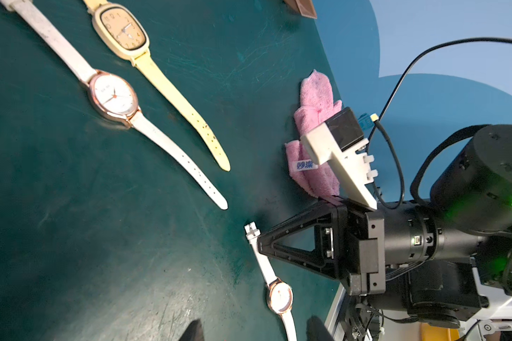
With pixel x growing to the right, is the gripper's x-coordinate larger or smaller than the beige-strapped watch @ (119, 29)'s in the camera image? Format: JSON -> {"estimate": "larger"}
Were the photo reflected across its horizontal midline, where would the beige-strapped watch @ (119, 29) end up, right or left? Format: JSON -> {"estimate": "left"}
